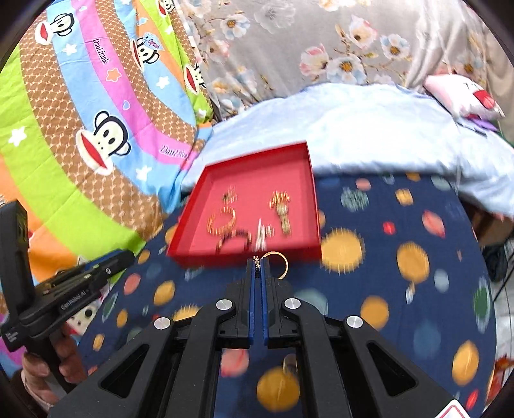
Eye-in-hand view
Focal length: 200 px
<question>How wide does the red shallow box measure in centimeters? A rough figure will do. Spell it out.</question>
<answer>Twenty-five centimetres</answer>
<question>how far is it the monkey-print quilt at x=106, y=111 to the red shallow box at x=284, y=168
Report lengths in centimeters. A rough figure will do. Spell it out.</question>
<answer>Sixty-two centimetres</answer>
<question>What's nearer the camera in this picture, the red shallow box or the planet-print cloth at x=402, y=263?</question>
<answer>The planet-print cloth</answer>
